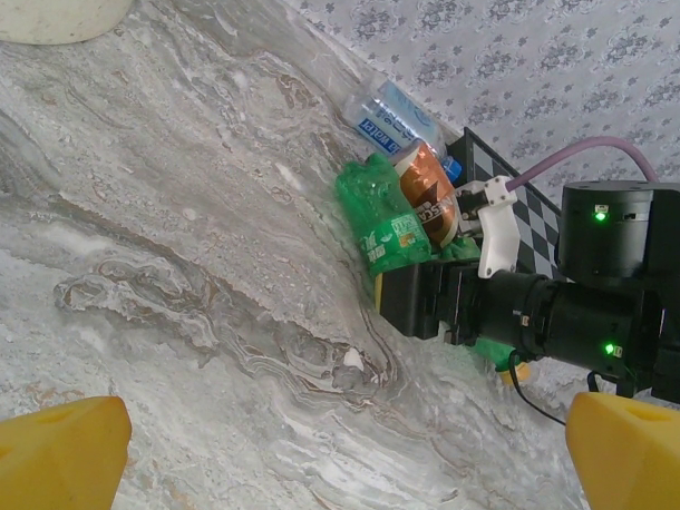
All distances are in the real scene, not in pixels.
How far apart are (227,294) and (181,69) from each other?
0.21m

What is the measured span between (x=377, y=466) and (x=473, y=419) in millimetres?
140

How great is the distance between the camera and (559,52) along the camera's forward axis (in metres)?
0.60

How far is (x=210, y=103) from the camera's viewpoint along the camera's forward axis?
39.3cm

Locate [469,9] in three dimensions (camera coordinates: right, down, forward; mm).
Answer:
(168, -318, 562)

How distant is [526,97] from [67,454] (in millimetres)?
733

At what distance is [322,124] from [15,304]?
1.106 feet

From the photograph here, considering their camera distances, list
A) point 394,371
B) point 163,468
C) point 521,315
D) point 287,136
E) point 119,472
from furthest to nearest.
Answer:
point 287,136 > point 394,371 > point 521,315 > point 163,468 > point 119,472

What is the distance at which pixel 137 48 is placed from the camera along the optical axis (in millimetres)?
367

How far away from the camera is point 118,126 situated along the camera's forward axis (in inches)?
12.85

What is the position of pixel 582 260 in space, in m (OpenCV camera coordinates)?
(0.152, 0.003, 0.272)

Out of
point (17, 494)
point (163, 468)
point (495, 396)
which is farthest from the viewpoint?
point (495, 396)

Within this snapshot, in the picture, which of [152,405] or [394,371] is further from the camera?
[394,371]

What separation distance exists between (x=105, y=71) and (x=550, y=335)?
1.260 ft

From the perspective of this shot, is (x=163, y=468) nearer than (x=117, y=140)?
Yes

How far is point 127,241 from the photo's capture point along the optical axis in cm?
29.6

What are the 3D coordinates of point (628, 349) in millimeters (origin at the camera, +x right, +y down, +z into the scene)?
(173, 57, 260)

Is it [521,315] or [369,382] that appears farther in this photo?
[369,382]

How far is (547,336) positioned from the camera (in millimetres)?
297

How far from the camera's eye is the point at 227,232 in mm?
349

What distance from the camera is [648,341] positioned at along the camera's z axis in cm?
26.1

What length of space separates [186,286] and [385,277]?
156 mm

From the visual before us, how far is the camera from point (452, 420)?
41.9cm
